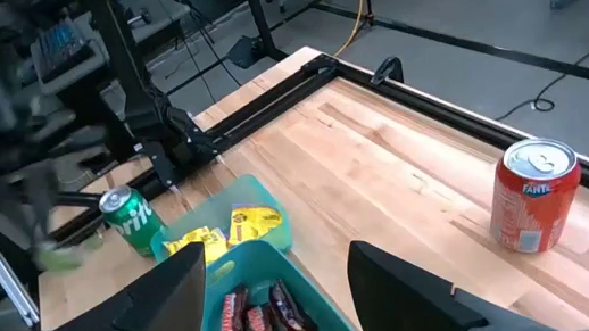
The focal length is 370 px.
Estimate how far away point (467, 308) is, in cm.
6.5
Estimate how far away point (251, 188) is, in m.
0.573
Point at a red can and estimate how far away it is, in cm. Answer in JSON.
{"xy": [539, 168], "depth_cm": 34.1}
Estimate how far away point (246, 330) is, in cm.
45.2
